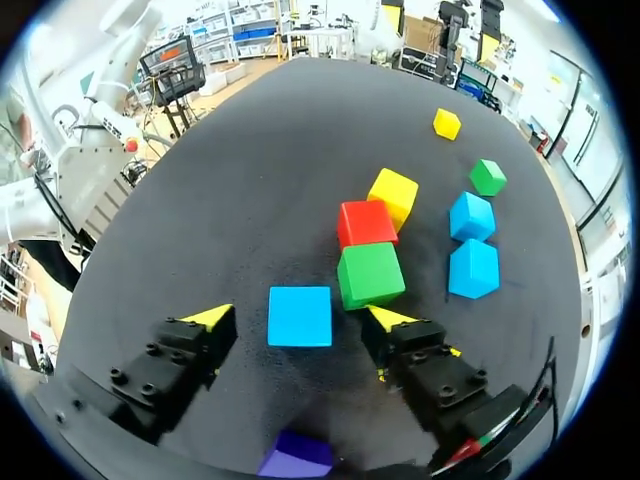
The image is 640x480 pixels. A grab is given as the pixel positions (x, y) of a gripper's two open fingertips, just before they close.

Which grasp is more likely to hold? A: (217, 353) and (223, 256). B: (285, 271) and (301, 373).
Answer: B

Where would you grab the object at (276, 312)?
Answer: [[292, 282], [317, 359]]

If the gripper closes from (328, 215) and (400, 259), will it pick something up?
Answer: Yes

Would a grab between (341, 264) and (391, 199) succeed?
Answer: No

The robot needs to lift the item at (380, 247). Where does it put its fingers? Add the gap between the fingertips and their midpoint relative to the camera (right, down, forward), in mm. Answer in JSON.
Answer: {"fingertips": [[320, 225], [402, 251]], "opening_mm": 61, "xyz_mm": [39, 4, 142]}

